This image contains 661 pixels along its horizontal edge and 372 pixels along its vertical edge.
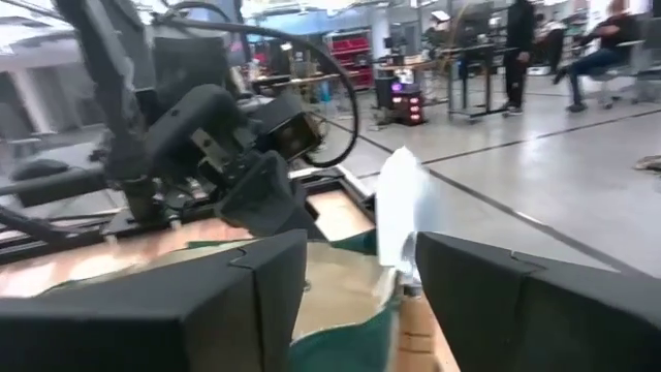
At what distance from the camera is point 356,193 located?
1.957 feet

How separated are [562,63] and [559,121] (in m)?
0.909

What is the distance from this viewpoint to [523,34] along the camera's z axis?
12.720 feet

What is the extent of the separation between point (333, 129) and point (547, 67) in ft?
9.575

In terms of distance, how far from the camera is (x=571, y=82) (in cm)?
409.0

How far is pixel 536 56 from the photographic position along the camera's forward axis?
14.085 feet

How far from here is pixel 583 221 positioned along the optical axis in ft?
6.552

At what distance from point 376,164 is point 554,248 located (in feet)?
6.244

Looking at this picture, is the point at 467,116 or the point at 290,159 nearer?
the point at 290,159

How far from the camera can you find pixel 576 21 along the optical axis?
160.96 inches

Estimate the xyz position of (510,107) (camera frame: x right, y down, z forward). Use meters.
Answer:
(2.336, -1.033, 4.363)

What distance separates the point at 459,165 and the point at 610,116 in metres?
2.165

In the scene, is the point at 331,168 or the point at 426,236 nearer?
the point at 426,236

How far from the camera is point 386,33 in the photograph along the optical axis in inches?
195.84

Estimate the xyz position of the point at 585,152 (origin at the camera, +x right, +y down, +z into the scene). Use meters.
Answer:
(2.231, -0.310, 2.942)

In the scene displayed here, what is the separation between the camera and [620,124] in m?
3.468

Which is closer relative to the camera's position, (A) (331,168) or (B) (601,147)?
(A) (331,168)

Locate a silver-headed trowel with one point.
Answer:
(398,221)
